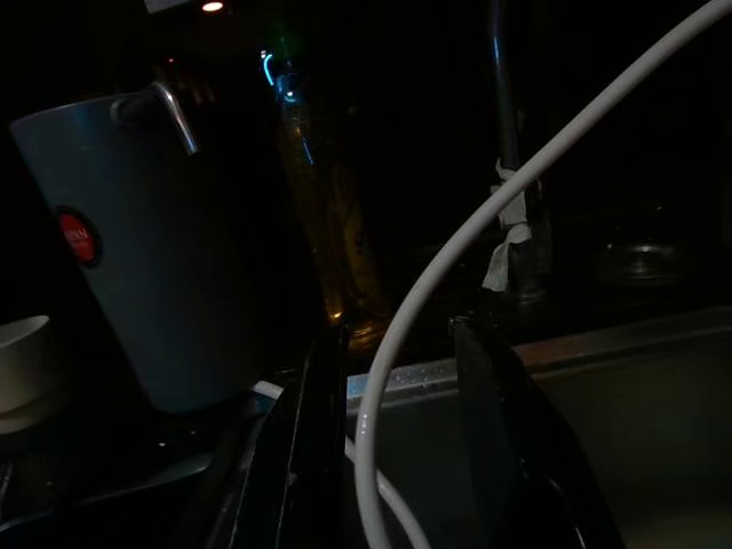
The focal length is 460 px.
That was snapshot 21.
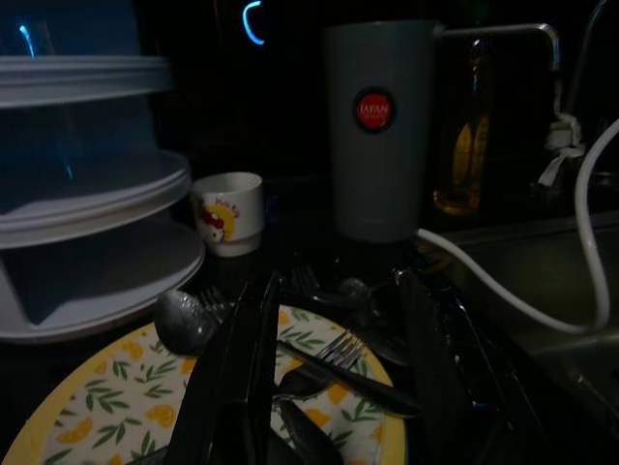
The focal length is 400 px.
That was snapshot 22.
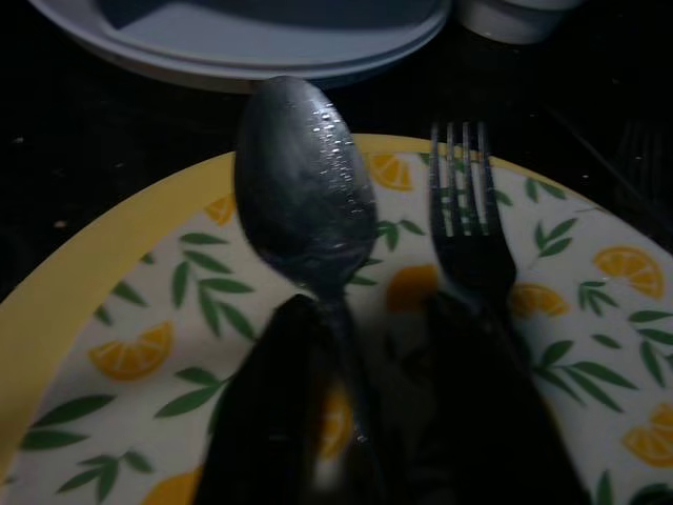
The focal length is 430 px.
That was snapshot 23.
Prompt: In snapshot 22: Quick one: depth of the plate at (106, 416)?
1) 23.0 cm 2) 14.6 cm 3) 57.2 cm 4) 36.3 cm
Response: 1

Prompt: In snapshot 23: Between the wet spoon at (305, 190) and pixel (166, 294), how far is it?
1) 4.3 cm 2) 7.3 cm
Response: 1

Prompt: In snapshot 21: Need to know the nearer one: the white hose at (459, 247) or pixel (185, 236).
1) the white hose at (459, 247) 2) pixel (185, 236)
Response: 1

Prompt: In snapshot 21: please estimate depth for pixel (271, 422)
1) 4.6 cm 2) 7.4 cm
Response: 2

